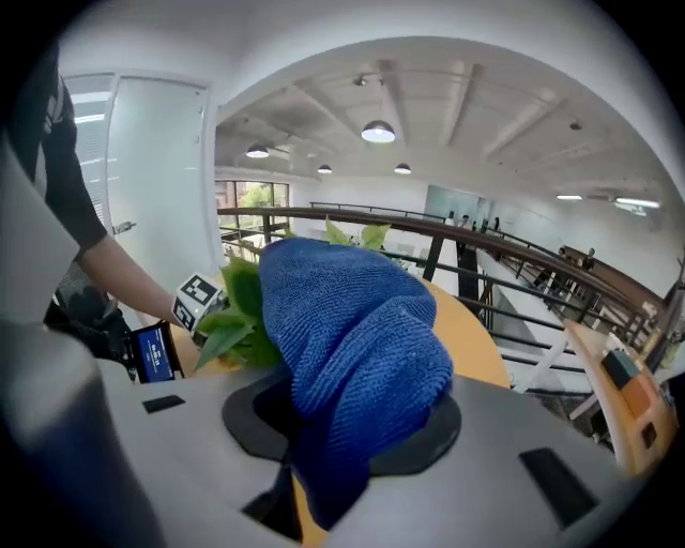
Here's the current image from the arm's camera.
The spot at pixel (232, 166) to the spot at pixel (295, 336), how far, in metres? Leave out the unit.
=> 5.188
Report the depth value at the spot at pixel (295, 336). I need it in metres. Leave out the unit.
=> 0.076
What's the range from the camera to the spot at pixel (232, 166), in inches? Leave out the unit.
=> 128.8
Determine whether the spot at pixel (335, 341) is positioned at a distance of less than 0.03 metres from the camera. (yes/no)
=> No.
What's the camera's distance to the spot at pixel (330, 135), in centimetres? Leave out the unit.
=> 412.7
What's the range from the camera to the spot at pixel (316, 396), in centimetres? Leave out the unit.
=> 6.5
